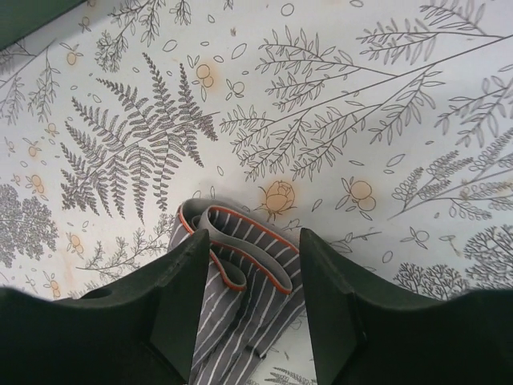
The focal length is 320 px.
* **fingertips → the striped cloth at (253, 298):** 53 mm
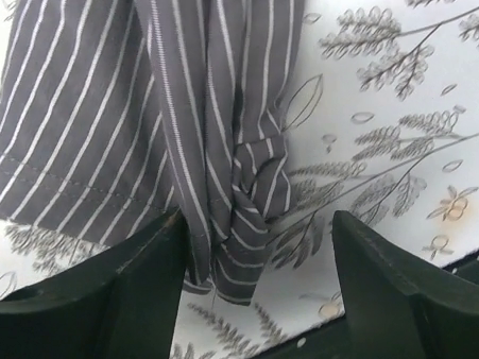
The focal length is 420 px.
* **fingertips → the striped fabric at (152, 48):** 70 mm
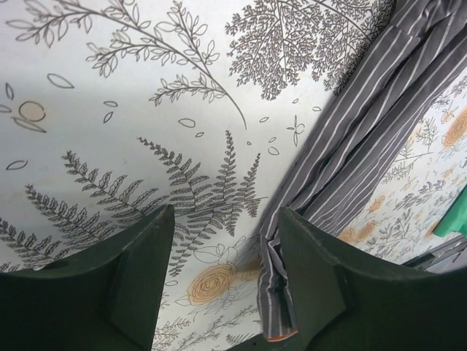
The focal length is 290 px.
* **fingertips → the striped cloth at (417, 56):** 134 mm
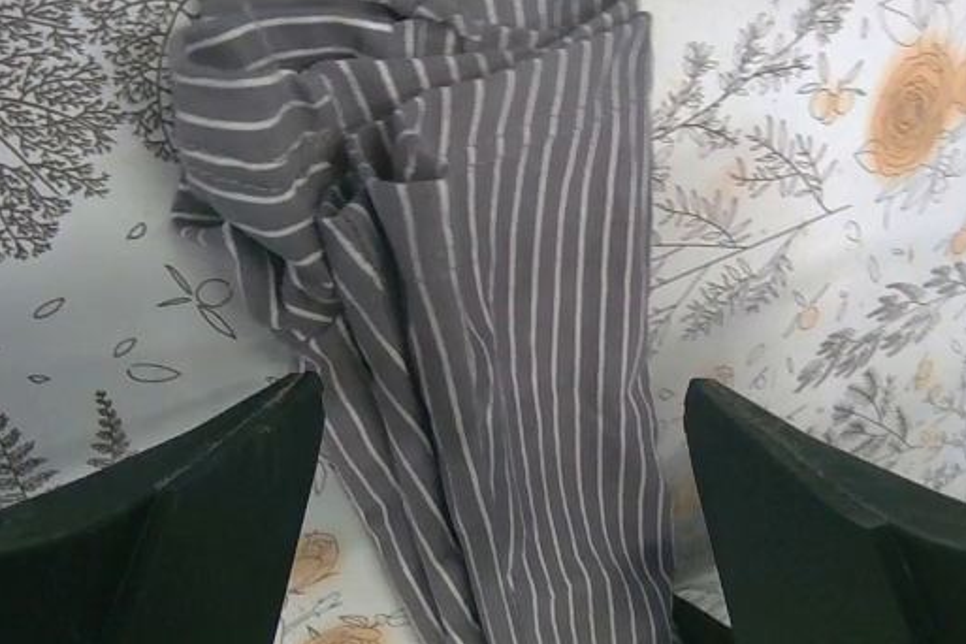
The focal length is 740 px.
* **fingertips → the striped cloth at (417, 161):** 49 mm
